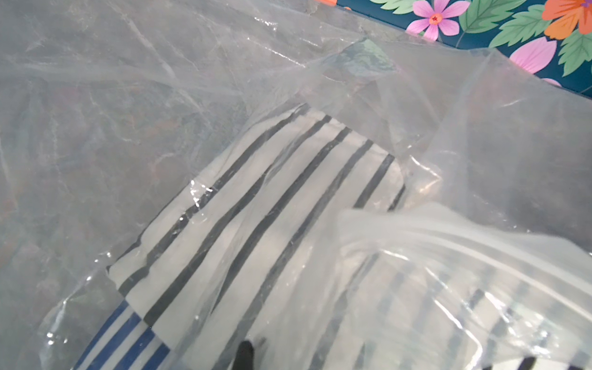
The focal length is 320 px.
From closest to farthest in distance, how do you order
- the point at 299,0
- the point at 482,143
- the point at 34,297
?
the point at 34,297 < the point at 482,143 < the point at 299,0

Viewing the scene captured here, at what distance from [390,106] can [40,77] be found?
29.6cm

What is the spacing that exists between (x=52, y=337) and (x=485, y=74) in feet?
1.449

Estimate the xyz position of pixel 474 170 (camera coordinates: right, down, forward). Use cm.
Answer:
(15.2, -1.3, 28.9)

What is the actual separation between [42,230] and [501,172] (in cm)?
35.5

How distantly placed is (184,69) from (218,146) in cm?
7.9

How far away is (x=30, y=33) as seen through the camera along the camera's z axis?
240 millimetres

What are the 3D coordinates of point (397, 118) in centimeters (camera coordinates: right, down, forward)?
(9.0, -5.7, 29.6)

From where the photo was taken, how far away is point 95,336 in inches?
6.42

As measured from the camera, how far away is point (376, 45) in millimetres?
347

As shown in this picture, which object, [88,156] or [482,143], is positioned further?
[482,143]

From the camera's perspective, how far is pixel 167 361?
0.153 metres

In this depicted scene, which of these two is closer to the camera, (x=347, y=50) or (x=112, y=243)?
(x=112, y=243)

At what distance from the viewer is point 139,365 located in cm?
15.0

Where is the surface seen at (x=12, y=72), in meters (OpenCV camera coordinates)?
(-0.217, -0.080, 0.219)

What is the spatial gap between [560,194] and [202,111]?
0.316 meters

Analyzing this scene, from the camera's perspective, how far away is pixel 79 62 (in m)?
0.238

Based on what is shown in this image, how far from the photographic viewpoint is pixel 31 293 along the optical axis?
0.165 metres

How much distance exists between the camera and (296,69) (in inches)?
11.69

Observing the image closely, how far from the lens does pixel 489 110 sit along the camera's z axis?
1.106ft

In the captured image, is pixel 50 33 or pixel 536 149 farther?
pixel 536 149

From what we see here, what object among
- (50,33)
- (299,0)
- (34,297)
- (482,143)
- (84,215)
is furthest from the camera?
(299,0)

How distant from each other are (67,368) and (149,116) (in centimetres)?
15.8
